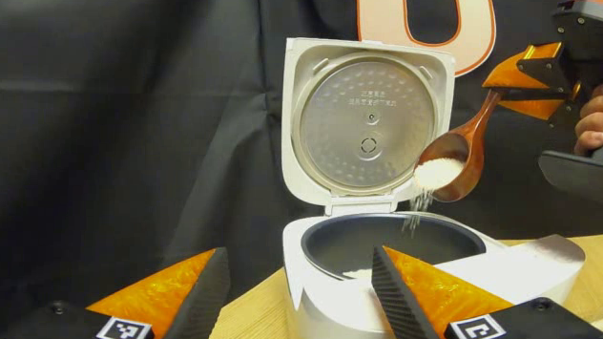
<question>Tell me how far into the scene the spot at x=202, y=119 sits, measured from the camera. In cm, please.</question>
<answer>Approximately 64.3 cm.</answer>
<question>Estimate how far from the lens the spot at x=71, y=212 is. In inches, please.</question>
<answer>Approximately 17.5 in.</answer>
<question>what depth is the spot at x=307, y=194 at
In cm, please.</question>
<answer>Approximately 42.5 cm.</answer>
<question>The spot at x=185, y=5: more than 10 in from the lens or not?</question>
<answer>Yep.</answer>
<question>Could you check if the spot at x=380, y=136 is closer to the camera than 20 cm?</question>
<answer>Nope.</answer>
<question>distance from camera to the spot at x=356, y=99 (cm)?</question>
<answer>Approximately 37.8 cm.</answer>
